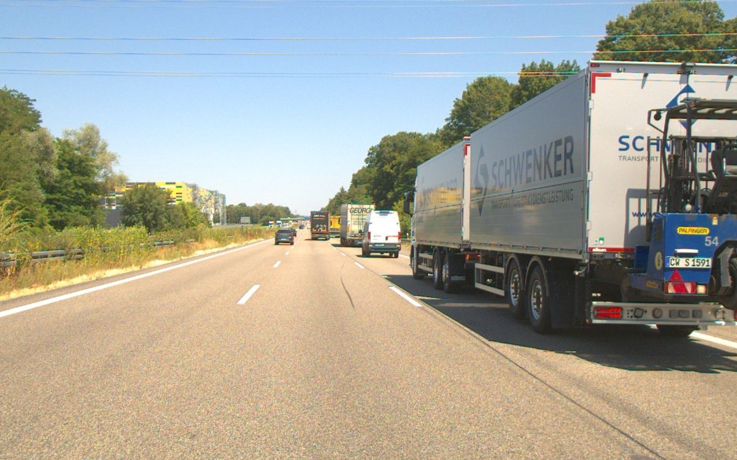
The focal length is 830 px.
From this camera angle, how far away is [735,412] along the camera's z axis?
24.4ft

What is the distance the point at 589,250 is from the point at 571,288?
98 centimetres

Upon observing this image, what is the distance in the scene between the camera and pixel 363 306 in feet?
55.8

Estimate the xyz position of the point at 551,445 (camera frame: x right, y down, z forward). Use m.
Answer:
(1.35, 1.51, 6.21)

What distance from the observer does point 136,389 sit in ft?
25.8

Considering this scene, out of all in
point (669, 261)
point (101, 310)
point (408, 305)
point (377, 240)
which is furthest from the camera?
point (377, 240)

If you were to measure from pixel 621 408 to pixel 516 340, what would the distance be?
457 cm

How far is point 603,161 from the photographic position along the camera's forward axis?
10.3m

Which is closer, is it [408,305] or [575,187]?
[575,187]

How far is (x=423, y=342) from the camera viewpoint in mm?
11583

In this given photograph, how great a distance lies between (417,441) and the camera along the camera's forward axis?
20.1 ft

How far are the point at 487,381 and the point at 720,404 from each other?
217cm

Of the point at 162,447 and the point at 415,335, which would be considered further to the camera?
the point at 415,335

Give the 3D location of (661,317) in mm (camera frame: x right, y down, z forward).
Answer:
(3392, 965, 9831)

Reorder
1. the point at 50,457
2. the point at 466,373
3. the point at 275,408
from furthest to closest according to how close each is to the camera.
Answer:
1. the point at 466,373
2. the point at 275,408
3. the point at 50,457

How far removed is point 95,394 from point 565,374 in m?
4.96

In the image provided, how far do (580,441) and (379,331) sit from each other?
6610 mm

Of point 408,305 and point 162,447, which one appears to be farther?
point 408,305

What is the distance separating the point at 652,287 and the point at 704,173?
57.5 inches

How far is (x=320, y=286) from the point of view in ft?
74.7

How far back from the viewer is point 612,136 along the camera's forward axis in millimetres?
9944

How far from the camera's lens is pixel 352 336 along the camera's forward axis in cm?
1217

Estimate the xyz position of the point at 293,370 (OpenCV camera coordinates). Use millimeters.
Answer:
(-838, 1497, 9261)
